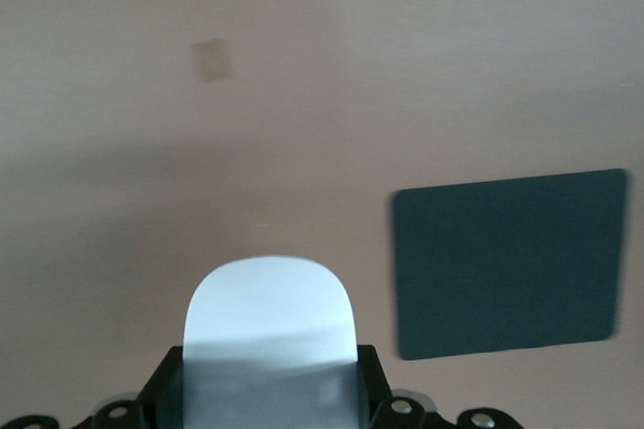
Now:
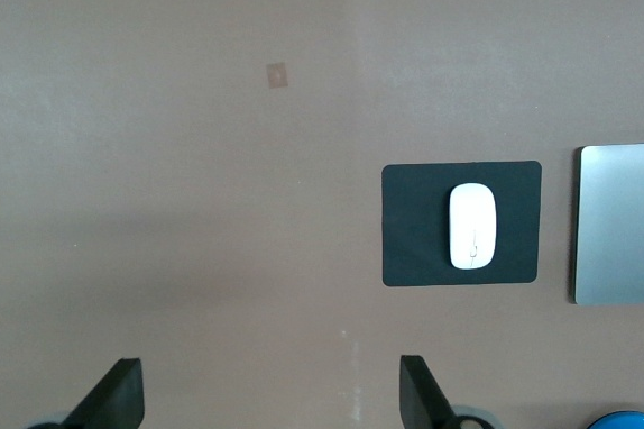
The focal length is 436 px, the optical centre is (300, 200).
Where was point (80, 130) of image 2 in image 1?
out of view
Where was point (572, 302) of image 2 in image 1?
out of view
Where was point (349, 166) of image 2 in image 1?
[339, 196]
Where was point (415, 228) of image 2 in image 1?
[441, 277]
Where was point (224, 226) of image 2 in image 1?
[158, 295]
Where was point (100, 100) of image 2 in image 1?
out of view
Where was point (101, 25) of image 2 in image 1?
out of view
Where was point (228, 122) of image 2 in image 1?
[142, 143]
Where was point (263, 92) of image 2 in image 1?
[192, 91]
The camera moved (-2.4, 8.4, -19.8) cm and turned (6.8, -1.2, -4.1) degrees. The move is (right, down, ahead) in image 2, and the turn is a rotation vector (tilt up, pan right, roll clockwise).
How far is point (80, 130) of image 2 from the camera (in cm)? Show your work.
In image 1: out of view, so can't triangulate
Depth by eye: about 54.6 cm
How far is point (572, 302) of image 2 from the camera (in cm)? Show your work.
In image 1: out of view, so can't triangulate
Depth by eye: about 58.1 cm
